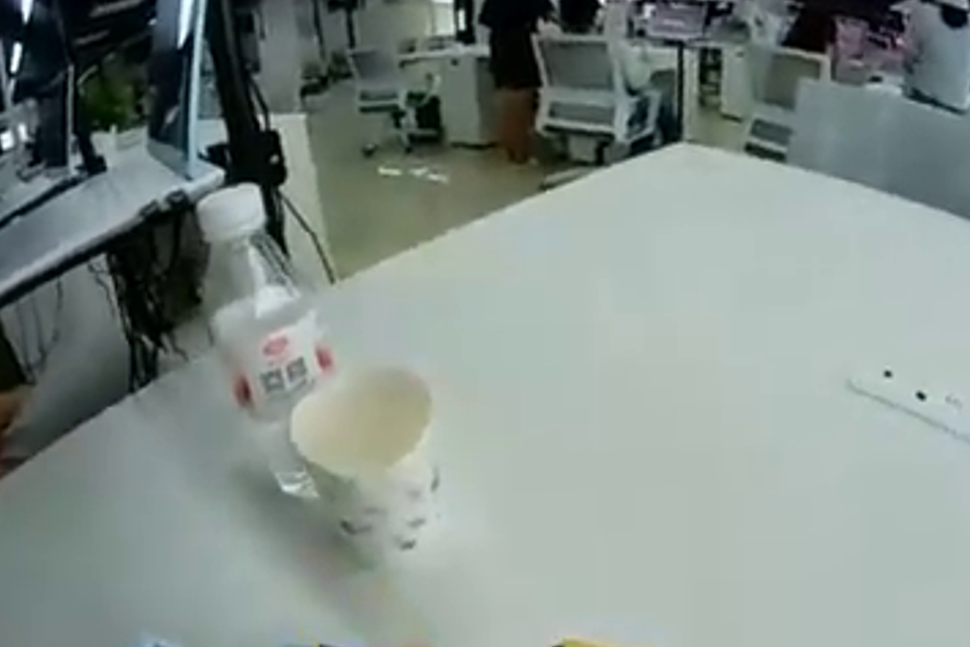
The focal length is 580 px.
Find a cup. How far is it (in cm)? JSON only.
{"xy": [362, 427], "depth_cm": 26.7}
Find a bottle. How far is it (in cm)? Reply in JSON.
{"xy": [258, 309], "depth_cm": 25.5}
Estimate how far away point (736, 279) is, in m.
0.495
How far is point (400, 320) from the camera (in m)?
0.482
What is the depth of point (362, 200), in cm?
324.9
